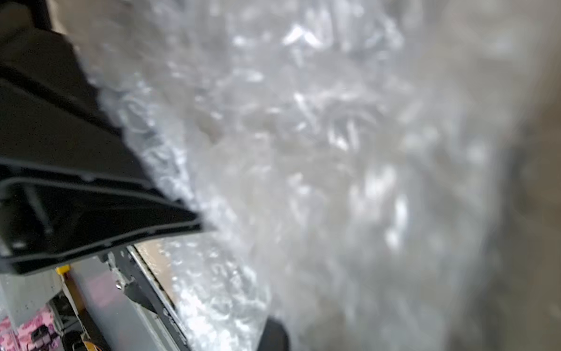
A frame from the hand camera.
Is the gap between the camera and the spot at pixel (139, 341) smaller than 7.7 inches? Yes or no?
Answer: no
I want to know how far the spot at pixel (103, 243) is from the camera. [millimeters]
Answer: 113 millimeters
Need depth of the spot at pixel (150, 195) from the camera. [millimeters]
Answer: 96 millimeters
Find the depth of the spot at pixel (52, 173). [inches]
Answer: 3.3 inches
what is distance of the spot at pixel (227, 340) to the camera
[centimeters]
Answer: 12.4 centimeters
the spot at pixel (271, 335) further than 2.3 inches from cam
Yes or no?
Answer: yes
